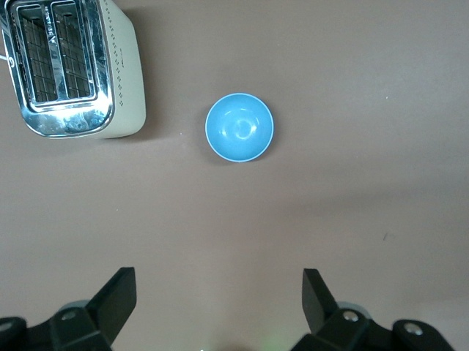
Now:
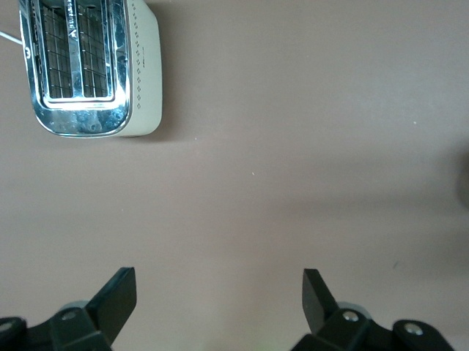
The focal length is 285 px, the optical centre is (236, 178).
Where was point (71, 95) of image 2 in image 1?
[56, 98]
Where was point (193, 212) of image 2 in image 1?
[185, 204]
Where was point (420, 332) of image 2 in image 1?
on the gripper
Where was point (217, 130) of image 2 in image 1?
[200, 123]
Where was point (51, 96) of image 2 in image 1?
[37, 101]
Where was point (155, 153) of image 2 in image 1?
[143, 151]
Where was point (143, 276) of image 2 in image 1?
[144, 272]
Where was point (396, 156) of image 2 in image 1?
[373, 131]
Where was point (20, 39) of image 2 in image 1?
[5, 55]
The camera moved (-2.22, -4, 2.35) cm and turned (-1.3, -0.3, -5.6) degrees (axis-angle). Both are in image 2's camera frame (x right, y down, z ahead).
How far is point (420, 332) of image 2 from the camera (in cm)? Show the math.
Same point in image 1: it moves with the camera, so can't triangulate
Depth by eye ≈ 9.5 cm
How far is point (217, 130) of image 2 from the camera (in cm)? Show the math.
Same point in image 1: (200, 123)
Lens distortion: small
With the camera's turn undone = (200, 123) rotated by (1.3, 0.3, 5.6) degrees = (207, 113)
Shift in y = 113 − 130 = -17 px
Pixels from centre = 113 − 178 = -65 px
Depth = (focal length × move down − pixels from centre × move ahead) ÷ shift = (285 × (-4) − (-65) × 2.35) ÷ (-17) = (-1140 − (-152.75)) ÷ (-17) = -987.25 ÷ (-17) = 58.1 cm
